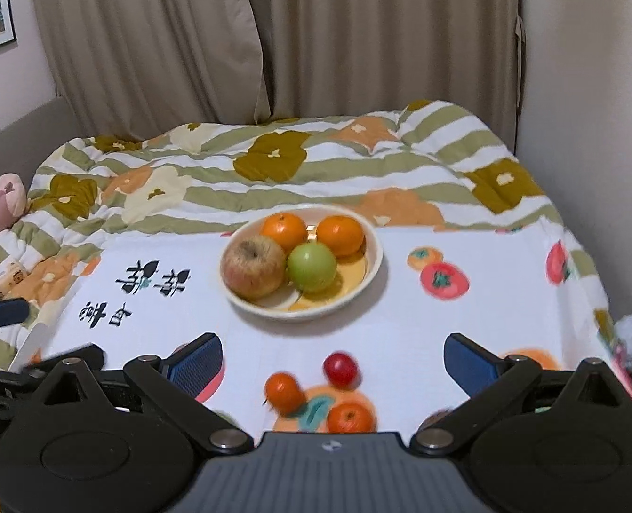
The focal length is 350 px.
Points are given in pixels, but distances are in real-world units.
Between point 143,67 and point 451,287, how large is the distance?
60.45 inches

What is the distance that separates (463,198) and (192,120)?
1.186m

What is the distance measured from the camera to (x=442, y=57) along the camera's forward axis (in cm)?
117.0

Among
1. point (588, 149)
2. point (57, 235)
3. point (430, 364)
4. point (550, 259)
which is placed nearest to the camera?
point (430, 364)

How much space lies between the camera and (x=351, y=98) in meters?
1.339

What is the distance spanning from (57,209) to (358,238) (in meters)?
1.098

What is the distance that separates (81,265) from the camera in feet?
2.712

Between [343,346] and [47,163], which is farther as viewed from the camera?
[47,163]

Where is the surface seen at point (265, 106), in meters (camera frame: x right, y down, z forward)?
(-0.200, -0.581, 1.261)

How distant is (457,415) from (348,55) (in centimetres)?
143.2

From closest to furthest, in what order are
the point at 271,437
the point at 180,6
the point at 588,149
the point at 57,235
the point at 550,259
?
the point at 271,437 < the point at 550,259 < the point at 588,149 < the point at 57,235 < the point at 180,6

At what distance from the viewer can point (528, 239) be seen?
1.369 ft

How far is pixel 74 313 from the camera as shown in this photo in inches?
16.50

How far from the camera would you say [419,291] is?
38.7 centimetres

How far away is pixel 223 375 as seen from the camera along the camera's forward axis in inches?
13.10

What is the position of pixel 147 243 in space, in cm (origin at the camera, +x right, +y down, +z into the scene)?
(-27.8, -2.0, 53.2)

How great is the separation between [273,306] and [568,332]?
0.323 metres

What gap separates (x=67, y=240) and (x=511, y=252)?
1174 millimetres

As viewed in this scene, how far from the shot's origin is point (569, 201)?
0.924 meters

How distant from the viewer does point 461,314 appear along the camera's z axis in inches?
13.91

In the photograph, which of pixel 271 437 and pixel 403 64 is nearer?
pixel 271 437

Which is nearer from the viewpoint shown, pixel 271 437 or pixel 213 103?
pixel 271 437

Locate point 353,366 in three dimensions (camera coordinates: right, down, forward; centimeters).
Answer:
(3.3, 9.8, 30.3)
